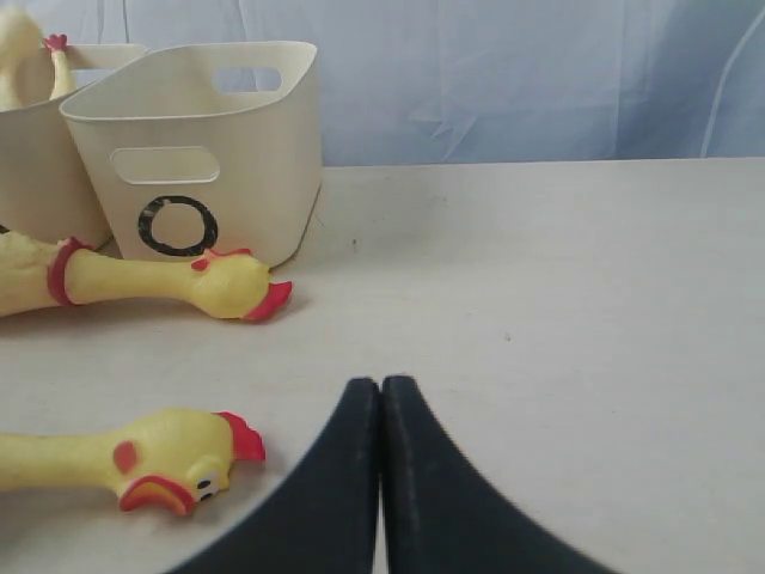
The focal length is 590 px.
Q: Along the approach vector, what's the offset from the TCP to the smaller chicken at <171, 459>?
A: 150 mm
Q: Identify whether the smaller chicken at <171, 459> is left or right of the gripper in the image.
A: Left
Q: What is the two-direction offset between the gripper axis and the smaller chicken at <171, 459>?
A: Left: 105 mm / down: 129 mm
